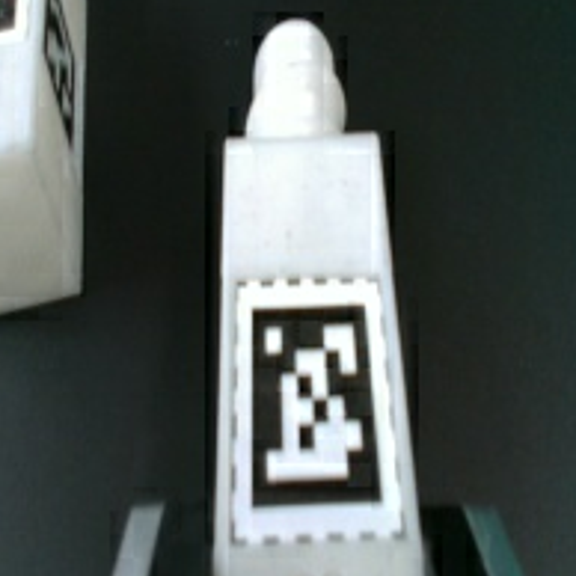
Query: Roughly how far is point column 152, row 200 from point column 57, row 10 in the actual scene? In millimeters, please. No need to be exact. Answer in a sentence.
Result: I get 34 millimeters.
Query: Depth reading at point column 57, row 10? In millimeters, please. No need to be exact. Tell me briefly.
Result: Approximately 115 millimeters.
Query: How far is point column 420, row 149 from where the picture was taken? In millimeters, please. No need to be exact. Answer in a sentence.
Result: The depth is 132 millimeters.
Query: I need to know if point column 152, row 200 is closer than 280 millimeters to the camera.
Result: yes
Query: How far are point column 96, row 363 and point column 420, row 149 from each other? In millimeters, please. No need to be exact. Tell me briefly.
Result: Close to 90 millimeters.
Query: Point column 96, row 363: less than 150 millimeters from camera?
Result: yes
